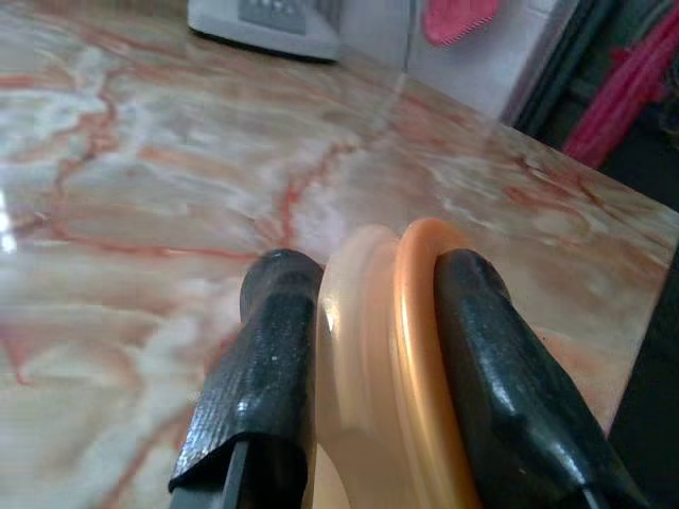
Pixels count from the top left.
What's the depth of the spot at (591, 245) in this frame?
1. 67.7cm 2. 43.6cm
2.

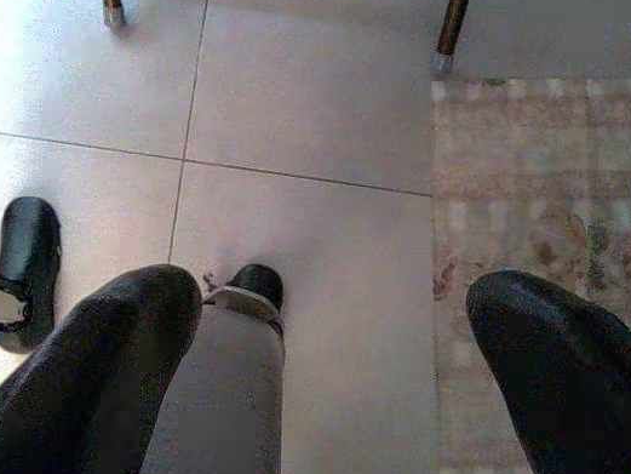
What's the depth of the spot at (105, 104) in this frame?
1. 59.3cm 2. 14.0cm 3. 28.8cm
1.

